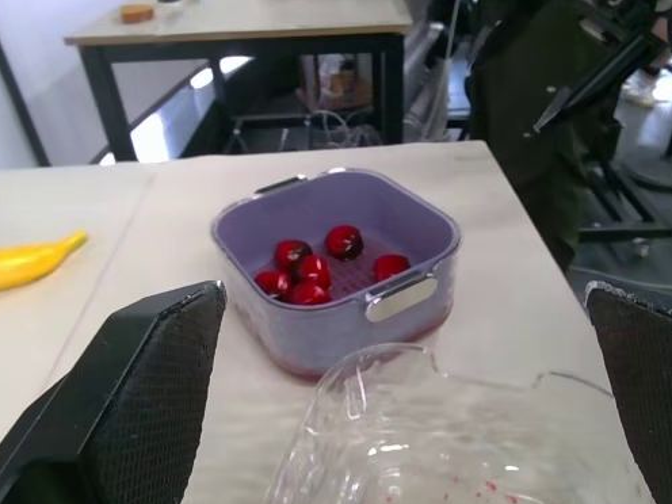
1. distance from camera to the glossy red cherry at (346, 244) (m)?
Estimated at 0.440 m.
2. Find the distance between the purple plastic colander at (306, 339) and the camera. Use m.
Estimated at 0.322 m.
3. the glossy red cherry at (346, 244) how wide
Use m.
roughly 0.031 m
